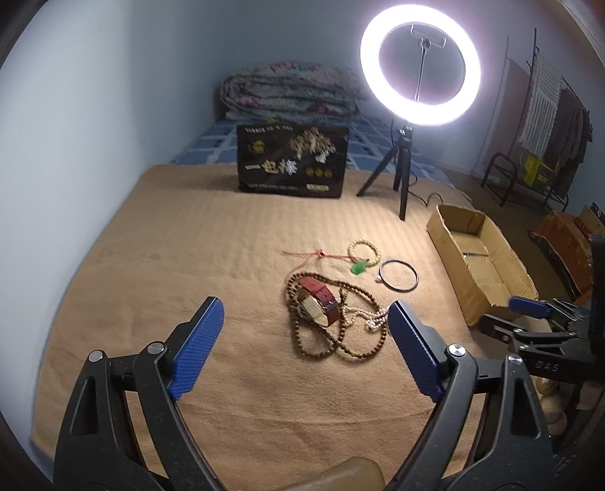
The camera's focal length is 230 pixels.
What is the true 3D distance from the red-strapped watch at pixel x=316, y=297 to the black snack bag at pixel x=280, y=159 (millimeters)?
336 mm.
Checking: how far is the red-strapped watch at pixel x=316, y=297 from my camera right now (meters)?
0.254 m.
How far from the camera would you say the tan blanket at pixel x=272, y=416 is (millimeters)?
195 mm.
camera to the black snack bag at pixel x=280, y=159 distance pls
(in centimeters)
48.5 cm.
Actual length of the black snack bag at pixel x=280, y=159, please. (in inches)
9.2 in.
